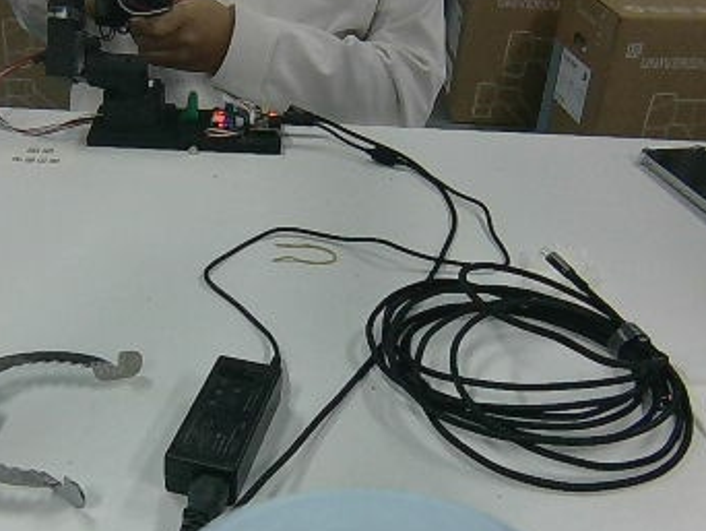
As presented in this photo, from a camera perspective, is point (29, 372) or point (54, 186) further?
point (54, 186)

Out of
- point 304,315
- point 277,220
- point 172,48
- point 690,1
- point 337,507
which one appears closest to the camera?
point 337,507

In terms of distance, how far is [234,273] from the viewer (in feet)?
2.545

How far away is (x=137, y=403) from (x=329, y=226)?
29.3cm

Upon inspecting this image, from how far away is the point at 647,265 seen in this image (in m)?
0.842

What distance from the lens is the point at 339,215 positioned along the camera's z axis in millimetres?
876

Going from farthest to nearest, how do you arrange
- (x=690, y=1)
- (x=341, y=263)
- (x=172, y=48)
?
(x=690, y=1), (x=172, y=48), (x=341, y=263)

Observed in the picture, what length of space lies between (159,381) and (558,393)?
0.900ft

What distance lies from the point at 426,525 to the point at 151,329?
0.582 metres

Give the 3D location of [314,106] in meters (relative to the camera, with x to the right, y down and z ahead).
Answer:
(-0.049, -0.201, 1.240)

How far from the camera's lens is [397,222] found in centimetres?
87.3

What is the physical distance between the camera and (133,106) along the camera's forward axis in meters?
0.971

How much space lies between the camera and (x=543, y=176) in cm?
97.8

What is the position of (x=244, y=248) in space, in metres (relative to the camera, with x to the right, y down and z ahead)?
(-0.092, -0.014, 0.810)

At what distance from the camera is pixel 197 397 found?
0.591 m

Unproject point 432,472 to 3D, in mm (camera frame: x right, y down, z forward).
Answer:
(50, 129, 596)

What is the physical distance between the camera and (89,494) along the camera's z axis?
0.549 m

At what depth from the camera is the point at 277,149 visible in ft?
3.217

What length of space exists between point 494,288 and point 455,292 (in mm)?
31

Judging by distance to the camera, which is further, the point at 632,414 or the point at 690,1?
the point at 690,1

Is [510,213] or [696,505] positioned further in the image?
[510,213]

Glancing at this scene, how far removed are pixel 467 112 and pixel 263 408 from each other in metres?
2.458

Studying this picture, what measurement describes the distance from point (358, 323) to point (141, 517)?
251 mm
